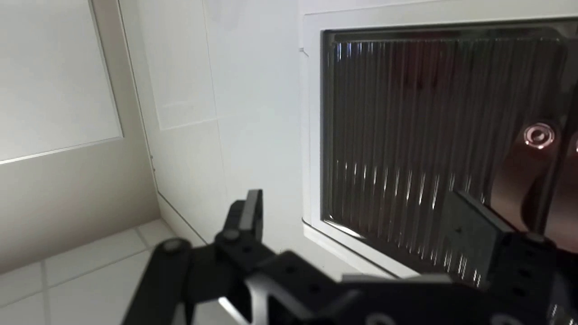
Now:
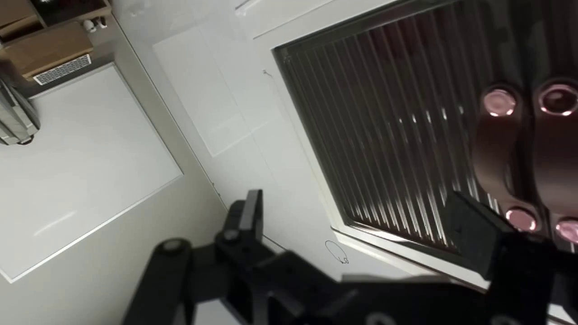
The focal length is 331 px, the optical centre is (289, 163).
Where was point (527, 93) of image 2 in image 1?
[564, 134]
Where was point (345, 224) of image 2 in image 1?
[320, 219]
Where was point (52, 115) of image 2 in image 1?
out of view
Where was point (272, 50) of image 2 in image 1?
[322, 32]
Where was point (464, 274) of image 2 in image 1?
hidden
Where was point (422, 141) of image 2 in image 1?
[443, 155]
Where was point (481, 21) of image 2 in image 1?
[550, 63]
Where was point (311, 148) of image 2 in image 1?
[318, 137]
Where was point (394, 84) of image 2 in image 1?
[439, 97]
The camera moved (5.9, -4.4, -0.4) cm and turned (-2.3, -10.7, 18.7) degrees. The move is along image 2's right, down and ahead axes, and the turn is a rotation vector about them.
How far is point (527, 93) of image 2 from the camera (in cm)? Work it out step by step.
Same point in image 1: (564, 134)
Lens distortion: small
Without the rotation = (564, 134) rotated by (2.3, 10.7, -18.7) degrees = (659, -3)
Disparity in x = 659 - 527 = 132 px
Pixels from centre = 659 - 289 = 370 px
Depth = (focal length * move right - pixels from centre * move ahead) / disparity = (331 * 5.9 - 370 * (-0.4)) / 132 = (1952.9 - (-148)) / 132 = 2100.9 / 132 = 15.9 cm
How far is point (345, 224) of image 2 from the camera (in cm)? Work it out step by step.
Same point in image 1: (320, 219)
Lens distortion: small
Without the rotation = (320, 219) rotated by (2.3, 10.7, -18.7) degrees = (398, 184)
Disparity in x = 398 - 345 = 53 px
Pixels from centre = 398 - 289 = 109 px
Depth = (focal length * move right - pixels from centre * move ahead) / disparity = (331 * 5.9 - 109 * (-0.4)) / 53 = (1952.9 - (-43.6)) / 53 = 1996.5 / 53 = 37.7 cm
